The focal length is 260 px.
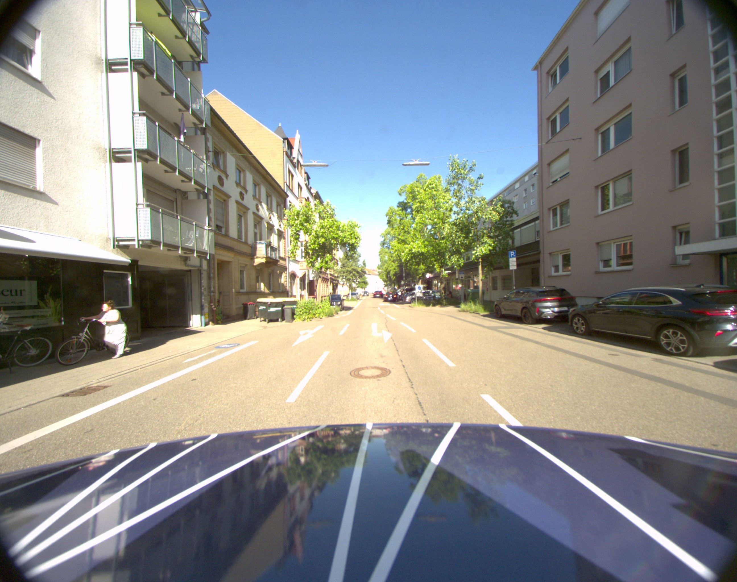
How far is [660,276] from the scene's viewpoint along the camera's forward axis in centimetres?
979

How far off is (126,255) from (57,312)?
2.59m

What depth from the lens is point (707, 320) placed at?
5.09 metres

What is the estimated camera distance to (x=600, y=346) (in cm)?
745

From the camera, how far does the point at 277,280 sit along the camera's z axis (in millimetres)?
22314

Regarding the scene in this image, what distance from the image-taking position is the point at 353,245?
16.3 m

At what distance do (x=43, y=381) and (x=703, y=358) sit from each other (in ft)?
47.3

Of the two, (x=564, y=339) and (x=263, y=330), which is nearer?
(x=564, y=339)

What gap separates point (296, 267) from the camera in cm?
2793

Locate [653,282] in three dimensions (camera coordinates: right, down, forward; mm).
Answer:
(11002, -421, 10034)

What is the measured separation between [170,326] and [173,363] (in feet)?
21.5

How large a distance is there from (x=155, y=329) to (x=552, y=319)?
57.7ft

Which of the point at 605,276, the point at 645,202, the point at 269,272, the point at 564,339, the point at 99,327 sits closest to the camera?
the point at 99,327

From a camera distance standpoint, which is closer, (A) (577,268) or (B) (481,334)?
(B) (481,334)

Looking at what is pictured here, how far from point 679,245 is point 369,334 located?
1191 cm

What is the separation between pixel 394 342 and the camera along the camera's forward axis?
8362mm

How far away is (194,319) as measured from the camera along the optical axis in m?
12.2

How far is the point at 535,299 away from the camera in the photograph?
35.3 feet

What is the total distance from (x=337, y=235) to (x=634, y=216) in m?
14.3

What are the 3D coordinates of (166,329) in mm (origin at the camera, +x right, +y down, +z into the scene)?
(-9776, 1700, 12430)

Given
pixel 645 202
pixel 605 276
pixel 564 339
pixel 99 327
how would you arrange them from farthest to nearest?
1. pixel 605 276
2. pixel 645 202
3. pixel 564 339
4. pixel 99 327

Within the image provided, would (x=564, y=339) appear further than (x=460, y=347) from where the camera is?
Yes

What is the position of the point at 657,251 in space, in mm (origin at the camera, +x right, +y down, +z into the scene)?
(10971, -1617, 9863)
